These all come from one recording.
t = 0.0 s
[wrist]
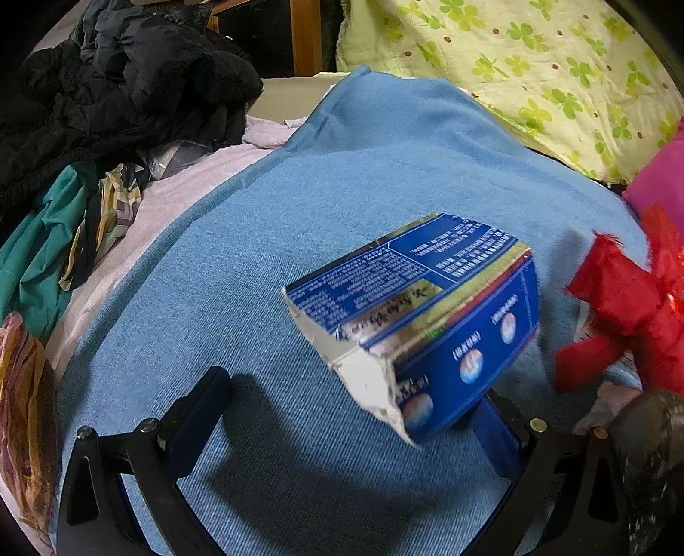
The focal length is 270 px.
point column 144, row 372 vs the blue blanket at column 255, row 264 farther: blue blanket at column 255, row 264
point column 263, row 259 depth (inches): 6.4
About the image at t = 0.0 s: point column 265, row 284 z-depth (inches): 5.8
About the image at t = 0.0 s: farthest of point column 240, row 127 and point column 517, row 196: point column 240, row 127
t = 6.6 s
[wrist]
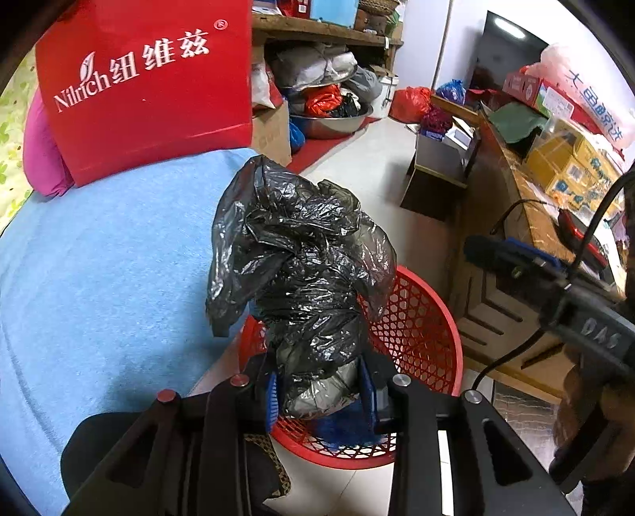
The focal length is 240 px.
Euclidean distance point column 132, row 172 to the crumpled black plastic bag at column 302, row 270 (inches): 14.3
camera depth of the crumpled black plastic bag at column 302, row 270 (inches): 3.8
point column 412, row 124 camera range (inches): 57.3
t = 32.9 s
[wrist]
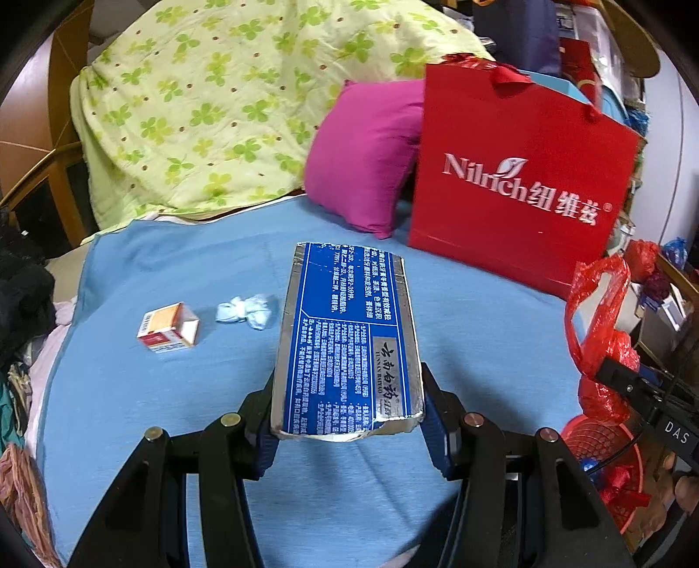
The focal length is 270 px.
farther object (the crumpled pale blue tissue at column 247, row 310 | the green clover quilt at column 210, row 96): green clover quilt
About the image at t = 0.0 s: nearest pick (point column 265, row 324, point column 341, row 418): point column 341, row 418
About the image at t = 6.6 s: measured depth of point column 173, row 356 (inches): 7.1
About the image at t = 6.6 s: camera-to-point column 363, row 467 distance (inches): 6.6
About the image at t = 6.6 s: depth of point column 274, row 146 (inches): 33.2
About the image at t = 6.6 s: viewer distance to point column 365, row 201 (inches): 35.9
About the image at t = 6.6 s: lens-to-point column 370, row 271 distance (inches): 4.1
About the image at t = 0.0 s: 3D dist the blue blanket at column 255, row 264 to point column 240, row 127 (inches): 13.6
